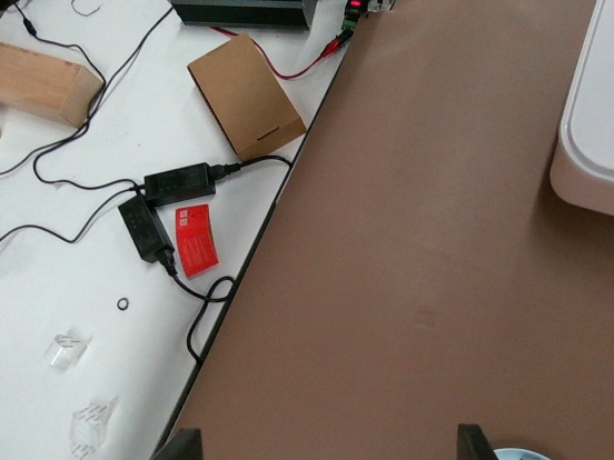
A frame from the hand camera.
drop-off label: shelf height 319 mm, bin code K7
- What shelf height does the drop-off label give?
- 319 mm
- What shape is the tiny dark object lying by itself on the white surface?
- A small ring
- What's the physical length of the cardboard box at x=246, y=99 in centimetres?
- My estimate is 17.9cm.
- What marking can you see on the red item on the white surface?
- It has small, light-coloured printing on it.
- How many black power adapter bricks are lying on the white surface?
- There are two black power adapter bricks.
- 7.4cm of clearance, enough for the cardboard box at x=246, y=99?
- no
